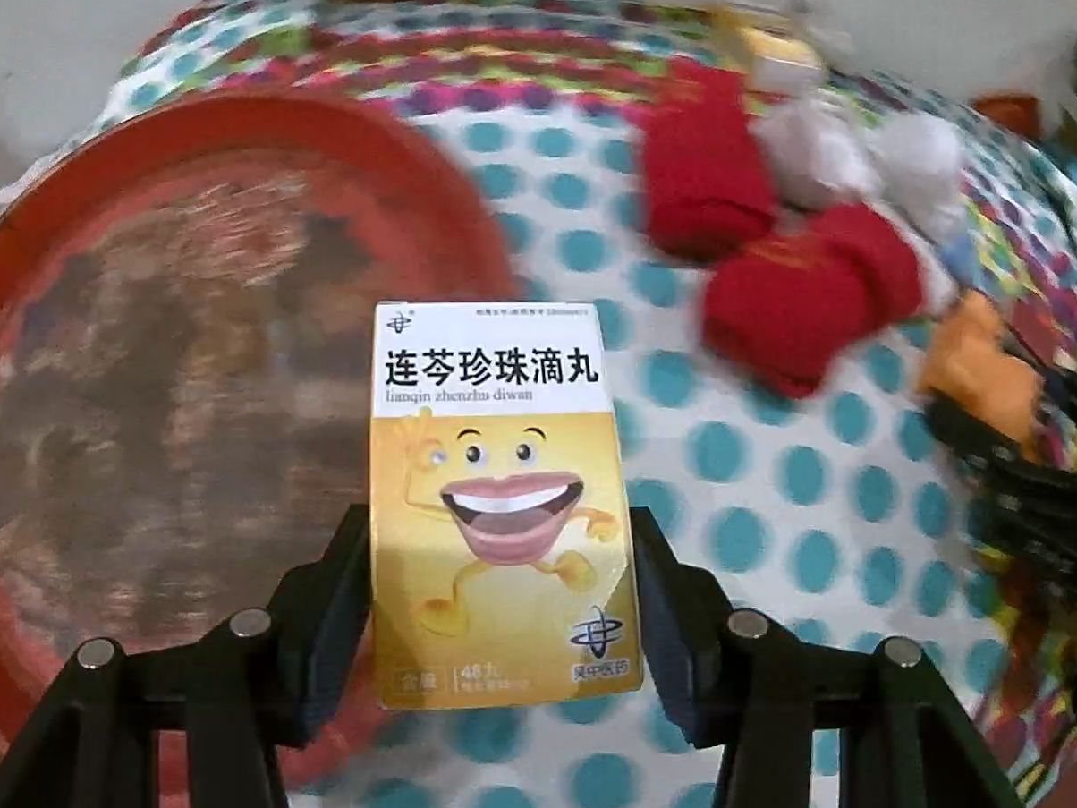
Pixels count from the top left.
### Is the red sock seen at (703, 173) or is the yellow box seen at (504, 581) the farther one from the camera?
The red sock

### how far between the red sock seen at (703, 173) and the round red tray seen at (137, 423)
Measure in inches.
10.1 in

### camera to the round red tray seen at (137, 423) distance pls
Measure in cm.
19.4 cm

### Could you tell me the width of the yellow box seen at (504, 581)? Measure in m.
0.050 m

